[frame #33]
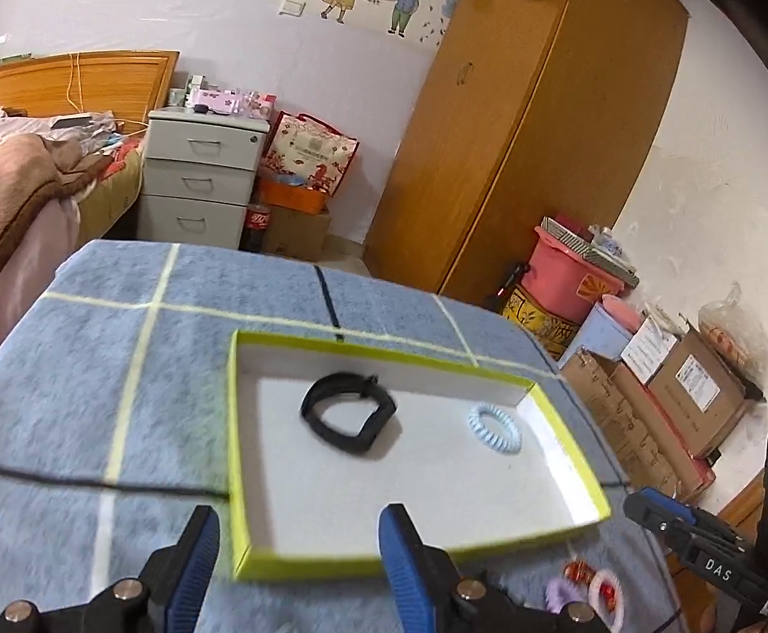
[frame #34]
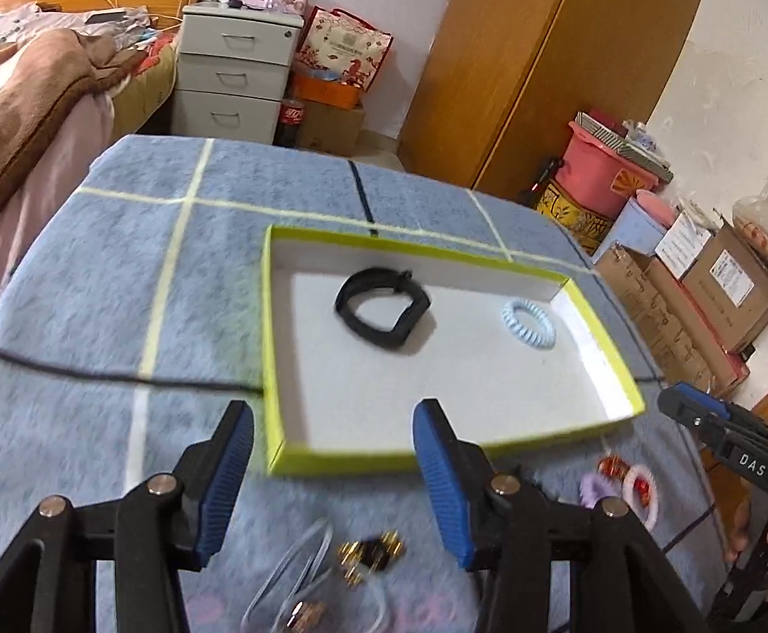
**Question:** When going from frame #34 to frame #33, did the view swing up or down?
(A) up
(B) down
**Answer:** (A) up

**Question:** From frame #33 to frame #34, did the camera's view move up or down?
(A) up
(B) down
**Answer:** (B) down

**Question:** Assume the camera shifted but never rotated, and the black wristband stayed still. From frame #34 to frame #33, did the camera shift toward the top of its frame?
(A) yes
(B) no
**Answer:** (A) yes

